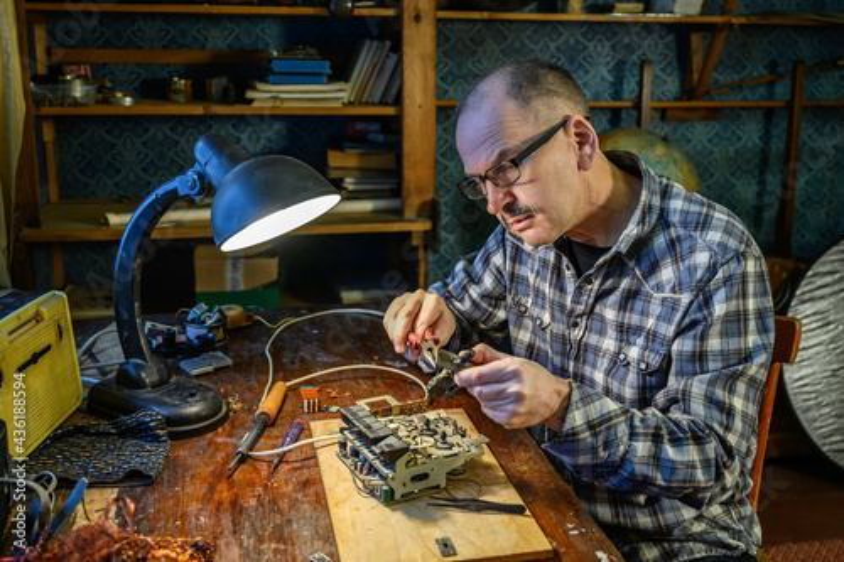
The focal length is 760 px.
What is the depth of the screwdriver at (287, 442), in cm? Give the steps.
Edges: (300, 418), (272, 473)
Actual span across the view ≈ 11.1 cm
Span in pixels = sqrt((300 - 272)^2 + (473 - 418)^2) = 62 px
Depth = focal length * actual span / span in pixels = 760 * 11.1 / 62 = 136.1 cm
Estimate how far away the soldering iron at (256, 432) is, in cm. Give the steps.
Edges: (285, 382), (229, 477)
Actual span across the view ≈ 20.5 cm
Span in pixels = sqrt((285 - 229)^2 + (477 - 382)^2) = 110 px
Depth = focal length * actual span / span in pixels = 760 * 20.5 / 110 = 141.6 cm
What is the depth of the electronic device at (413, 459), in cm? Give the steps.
Edges: (338, 441), (483, 453)
Actual span across the view ≈ 23.2 cm
Span in pixels = sqrt((483 - 338)^2 + (453 - 441)^2) = 145 px
Depth = focal length * actual span / span in pixels = 760 * 23.2 / 145 = 121.6 cm
